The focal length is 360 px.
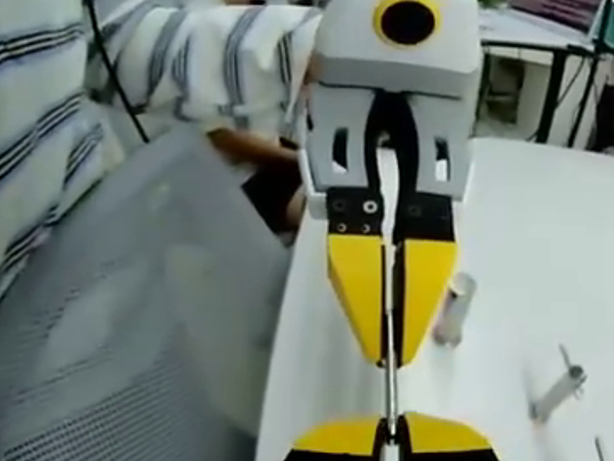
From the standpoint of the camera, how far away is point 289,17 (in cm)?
24.5

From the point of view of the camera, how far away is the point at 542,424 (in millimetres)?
184

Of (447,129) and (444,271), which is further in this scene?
(447,129)

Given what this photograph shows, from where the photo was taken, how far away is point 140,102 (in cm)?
29.2

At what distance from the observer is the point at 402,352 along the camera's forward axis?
0.383 ft

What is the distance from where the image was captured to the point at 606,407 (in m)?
0.176

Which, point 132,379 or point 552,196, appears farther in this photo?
point 552,196

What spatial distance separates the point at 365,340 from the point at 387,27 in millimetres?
123

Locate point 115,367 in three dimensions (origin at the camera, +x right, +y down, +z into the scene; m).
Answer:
(-0.128, 0.083, 0.196)

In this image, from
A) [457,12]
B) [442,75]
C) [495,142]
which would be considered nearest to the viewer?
[457,12]

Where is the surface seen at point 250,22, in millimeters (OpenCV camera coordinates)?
(-52, -164, 250)

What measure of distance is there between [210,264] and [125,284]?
75mm

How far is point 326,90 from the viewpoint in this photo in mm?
166

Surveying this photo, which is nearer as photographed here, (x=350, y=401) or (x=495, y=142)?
(x=350, y=401)

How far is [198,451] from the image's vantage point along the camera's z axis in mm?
215

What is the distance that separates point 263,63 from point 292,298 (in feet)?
0.637

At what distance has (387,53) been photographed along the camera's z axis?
0.141 metres

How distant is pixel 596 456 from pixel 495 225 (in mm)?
260

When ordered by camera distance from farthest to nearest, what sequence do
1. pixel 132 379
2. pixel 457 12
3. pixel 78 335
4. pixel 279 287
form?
pixel 279 287, pixel 132 379, pixel 78 335, pixel 457 12

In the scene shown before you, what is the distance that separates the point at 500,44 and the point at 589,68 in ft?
4.918

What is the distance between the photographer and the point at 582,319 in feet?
0.792

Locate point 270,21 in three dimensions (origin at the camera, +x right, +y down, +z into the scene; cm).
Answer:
(-3.6, -16.3, 24.7)

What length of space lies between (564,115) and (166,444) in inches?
84.50
